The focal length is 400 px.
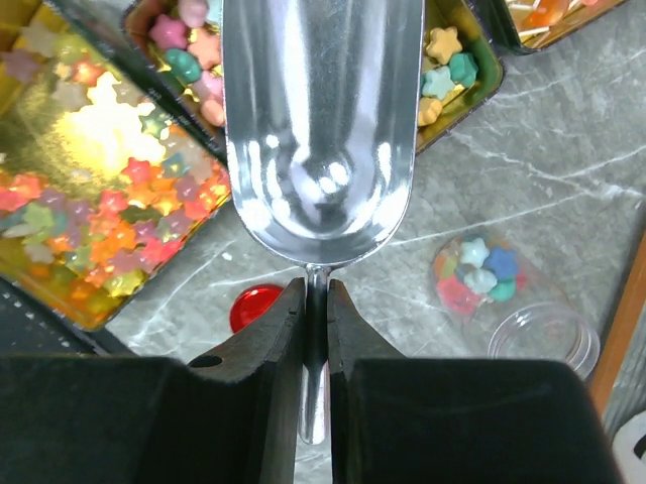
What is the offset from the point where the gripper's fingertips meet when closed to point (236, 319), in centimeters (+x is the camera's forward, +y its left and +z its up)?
(20.2, 7.8, -5.2)

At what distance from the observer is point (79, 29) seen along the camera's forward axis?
221 mm

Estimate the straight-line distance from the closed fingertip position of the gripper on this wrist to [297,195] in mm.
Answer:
41

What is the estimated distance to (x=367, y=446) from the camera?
0.030 m

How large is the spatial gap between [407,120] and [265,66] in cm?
4.5

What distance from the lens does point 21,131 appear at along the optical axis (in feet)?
0.931

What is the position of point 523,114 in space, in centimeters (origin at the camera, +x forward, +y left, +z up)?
(30.6, -15.0, 9.8)

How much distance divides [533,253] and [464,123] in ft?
0.450

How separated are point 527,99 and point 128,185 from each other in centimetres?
31.2

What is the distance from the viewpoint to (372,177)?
124mm

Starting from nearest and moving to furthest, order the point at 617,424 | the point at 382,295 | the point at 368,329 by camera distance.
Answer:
the point at 368,329, the point at 382,295, the point at 617,424

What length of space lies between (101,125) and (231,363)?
0.913ft

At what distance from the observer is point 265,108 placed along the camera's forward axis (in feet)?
0.386

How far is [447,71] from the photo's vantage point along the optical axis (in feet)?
0.896

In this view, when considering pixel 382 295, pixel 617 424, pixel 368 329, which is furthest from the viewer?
pixel 617 424

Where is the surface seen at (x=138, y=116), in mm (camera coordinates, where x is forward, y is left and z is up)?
(282, 137, 88)

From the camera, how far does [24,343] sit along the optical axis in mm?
354

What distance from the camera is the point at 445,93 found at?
0.914 feet

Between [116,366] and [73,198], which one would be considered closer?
[116,366]

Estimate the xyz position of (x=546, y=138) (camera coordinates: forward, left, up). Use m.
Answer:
(0.314, -0.173, 0.081)

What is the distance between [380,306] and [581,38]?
0.262m

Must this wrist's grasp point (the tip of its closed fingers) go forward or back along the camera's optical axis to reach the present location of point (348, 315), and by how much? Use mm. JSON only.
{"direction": "back", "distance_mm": 43}

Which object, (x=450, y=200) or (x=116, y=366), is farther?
(x=450, y=200)

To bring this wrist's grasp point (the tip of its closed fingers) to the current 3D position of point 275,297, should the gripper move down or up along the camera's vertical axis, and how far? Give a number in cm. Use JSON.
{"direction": "down", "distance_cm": 3.2}

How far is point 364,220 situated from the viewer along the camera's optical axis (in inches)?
5.01

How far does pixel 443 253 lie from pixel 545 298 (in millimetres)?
97

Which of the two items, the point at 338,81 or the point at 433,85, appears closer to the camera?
the point at 338,81
